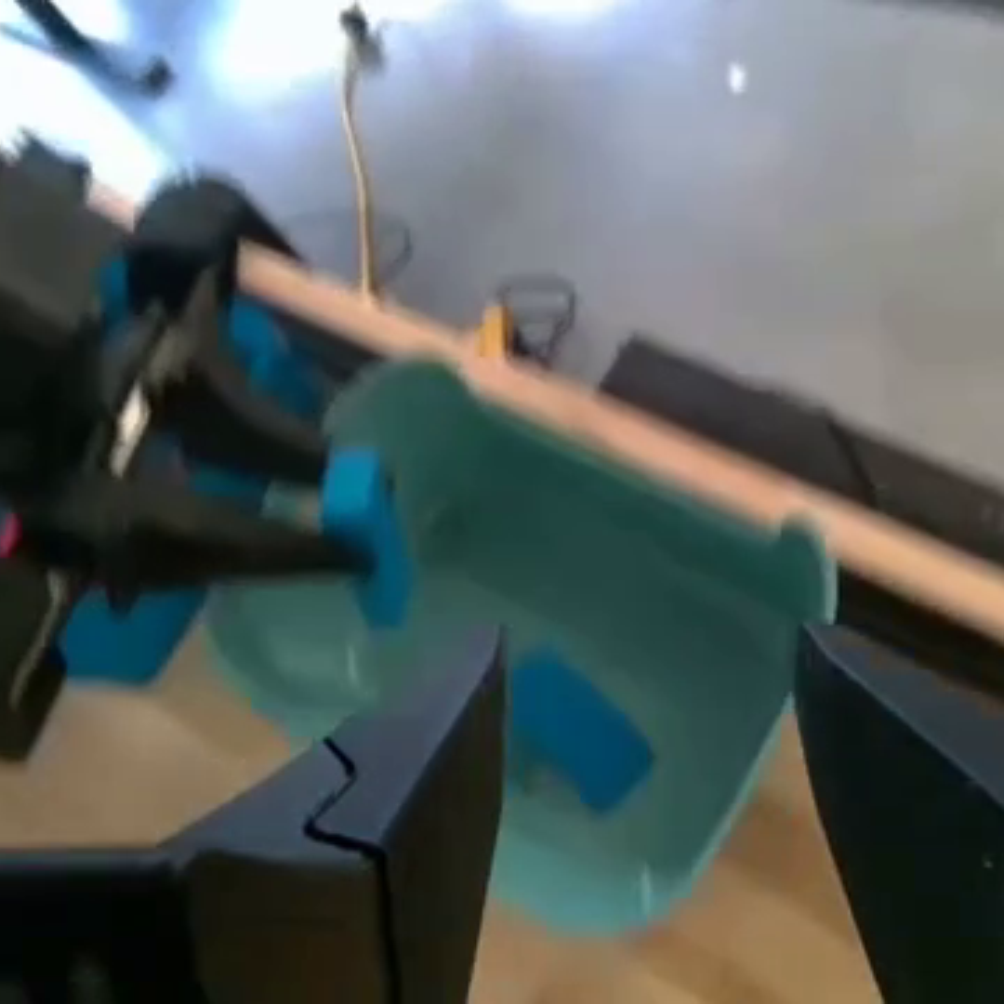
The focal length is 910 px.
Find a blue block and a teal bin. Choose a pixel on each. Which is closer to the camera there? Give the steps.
Blue block: pixel (578, 734), depth: about 34.3 cm
Teal bin: pixel (567, 553), depth: about 39.1 cm
Compare the depths: 34.3 < 39.1
Closer: blue block
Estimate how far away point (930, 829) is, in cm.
7.2
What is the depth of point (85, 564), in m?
0.25
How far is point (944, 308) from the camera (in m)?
1.37
